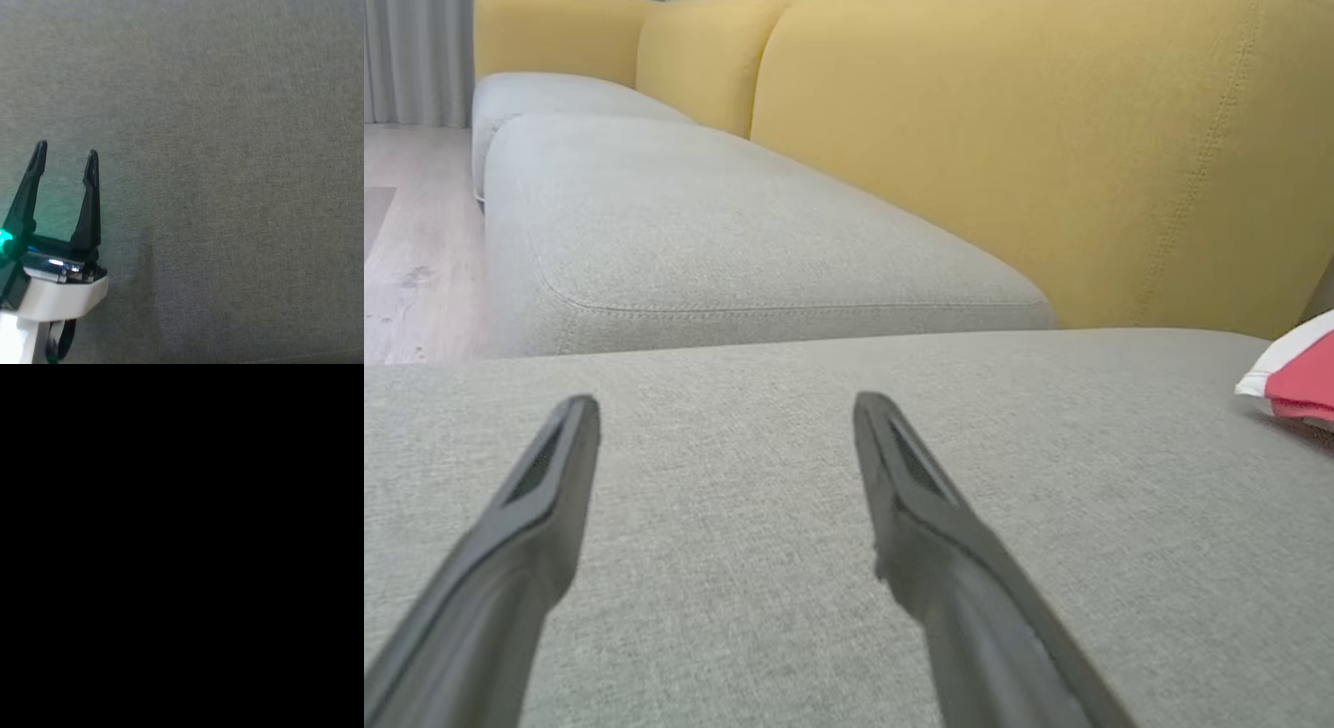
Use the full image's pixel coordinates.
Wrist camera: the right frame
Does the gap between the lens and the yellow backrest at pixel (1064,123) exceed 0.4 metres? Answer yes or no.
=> Yes
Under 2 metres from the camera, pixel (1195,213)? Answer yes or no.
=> Yes
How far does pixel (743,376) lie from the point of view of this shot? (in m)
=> 0.321
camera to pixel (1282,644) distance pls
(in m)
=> 0.218
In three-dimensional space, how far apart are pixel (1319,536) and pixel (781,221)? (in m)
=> 0.510
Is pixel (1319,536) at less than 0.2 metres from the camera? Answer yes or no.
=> No
